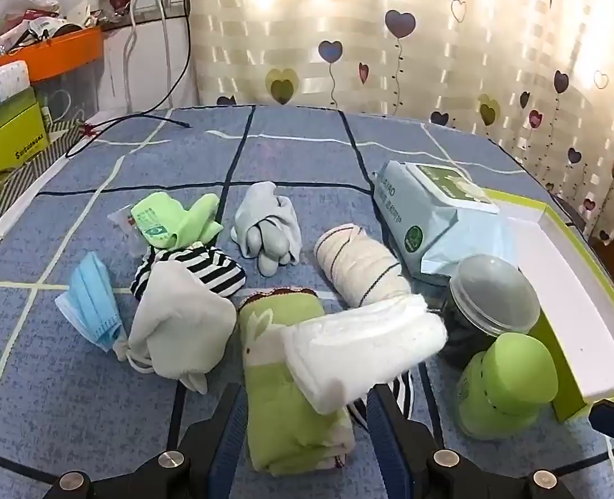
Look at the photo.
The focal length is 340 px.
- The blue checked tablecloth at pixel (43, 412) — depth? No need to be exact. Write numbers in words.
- sixteen centimetres
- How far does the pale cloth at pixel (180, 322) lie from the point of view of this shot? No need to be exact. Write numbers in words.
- nineteen centimetres
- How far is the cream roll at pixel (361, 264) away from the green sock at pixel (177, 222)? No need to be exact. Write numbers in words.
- sixteen centimetres
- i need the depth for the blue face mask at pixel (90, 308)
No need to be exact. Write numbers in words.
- twenty centimetres
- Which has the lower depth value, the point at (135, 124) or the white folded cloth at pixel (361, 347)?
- the white folded cloth at pixel (361, 347)
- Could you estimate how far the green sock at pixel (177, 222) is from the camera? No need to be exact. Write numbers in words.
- twenty-eight centimetres
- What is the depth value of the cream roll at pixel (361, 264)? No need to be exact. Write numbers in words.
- twenty-four centimetres
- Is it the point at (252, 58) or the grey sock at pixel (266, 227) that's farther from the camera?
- the point at (252, 58)
